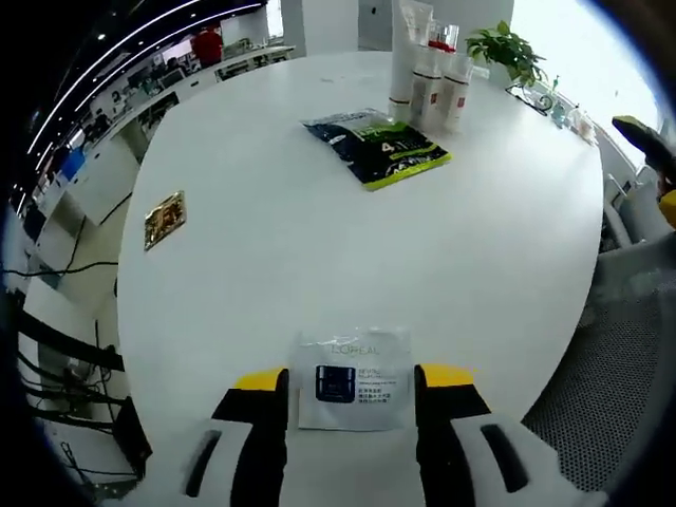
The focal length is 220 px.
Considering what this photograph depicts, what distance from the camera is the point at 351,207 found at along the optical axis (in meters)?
0.176

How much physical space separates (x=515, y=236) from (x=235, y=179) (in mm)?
286

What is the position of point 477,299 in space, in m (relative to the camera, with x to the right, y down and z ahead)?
(0.092, 0.023, 0.138)

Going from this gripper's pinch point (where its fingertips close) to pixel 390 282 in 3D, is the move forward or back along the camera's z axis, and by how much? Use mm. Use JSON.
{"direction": "forward", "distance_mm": 22}

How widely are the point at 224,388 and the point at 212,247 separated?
111 mm

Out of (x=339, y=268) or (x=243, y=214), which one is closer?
(x=339, y=268)

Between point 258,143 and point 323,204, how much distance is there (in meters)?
0.150

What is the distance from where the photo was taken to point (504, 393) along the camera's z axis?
0.106 m

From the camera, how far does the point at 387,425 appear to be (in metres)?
0.104

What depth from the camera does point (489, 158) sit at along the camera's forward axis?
0.222m

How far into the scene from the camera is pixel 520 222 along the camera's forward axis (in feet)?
0.565

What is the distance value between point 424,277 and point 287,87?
1.608 feet

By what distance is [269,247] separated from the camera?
159 mm

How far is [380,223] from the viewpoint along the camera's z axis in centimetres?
16.8

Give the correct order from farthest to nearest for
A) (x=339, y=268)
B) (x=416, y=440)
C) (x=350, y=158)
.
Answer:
(x=350, y=158) → (x=339, y=268) → (x=416, y=440)

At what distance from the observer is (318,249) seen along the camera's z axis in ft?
0.518

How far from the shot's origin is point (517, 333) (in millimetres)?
125

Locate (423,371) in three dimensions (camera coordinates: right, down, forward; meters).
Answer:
(0.035, 0.049, 0.093)

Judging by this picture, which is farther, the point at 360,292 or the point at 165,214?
the point at 165,214

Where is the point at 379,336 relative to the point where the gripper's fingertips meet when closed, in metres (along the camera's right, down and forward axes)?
(0.021, -0.009, 0.005)

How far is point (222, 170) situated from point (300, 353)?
219 mm

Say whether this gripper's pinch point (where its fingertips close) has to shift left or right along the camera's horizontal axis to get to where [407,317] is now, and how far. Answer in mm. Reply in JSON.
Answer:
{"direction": "right", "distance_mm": 39}

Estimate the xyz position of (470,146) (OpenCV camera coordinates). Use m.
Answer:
(0.161, -0.161, 0.231)

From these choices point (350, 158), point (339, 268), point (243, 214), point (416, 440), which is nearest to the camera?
point (416, 440)

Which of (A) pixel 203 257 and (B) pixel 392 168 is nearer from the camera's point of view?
(A) pixel 203 257

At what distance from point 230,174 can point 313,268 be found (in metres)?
0.156

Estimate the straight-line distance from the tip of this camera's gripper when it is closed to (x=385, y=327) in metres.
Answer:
0.029
